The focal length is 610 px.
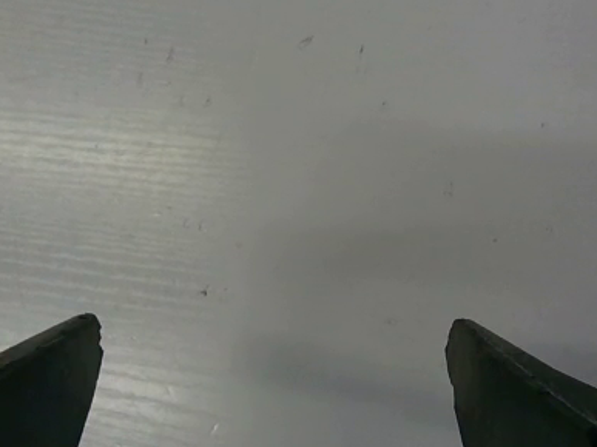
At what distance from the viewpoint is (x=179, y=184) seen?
22.4 cm

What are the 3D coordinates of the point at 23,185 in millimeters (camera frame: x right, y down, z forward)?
(-105, -14, 230)

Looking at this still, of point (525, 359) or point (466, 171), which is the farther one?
point (466, 171)

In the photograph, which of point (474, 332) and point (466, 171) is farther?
point (466, 171)

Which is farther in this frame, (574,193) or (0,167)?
(0,167)

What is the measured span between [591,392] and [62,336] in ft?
0.334

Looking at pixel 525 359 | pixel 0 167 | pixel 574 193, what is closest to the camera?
pixel 525 359

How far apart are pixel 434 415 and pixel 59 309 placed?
14.4 centimetres

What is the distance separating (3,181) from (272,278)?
0.360ft

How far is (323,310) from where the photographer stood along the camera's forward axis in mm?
217

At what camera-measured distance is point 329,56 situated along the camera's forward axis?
8.68 inches

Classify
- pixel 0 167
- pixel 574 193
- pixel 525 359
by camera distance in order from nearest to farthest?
1. pixel 525 359
2. pixel 574 193
3. pixel 0 167

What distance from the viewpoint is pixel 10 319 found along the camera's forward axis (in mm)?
229

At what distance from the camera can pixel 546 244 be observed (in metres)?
0.211

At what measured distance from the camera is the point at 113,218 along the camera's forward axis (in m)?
0.226

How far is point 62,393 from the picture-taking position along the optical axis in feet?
0.410

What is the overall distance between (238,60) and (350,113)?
0.045 metres

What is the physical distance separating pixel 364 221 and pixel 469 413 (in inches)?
3.88

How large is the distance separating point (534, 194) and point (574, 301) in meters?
0.039

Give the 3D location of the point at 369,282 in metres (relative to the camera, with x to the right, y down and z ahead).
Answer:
(0.025, 0.021, 0.216)

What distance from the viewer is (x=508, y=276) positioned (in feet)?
0.694

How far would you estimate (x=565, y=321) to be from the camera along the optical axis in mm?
209

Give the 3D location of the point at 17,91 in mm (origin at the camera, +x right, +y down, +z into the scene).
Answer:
(-107, -50, 232)
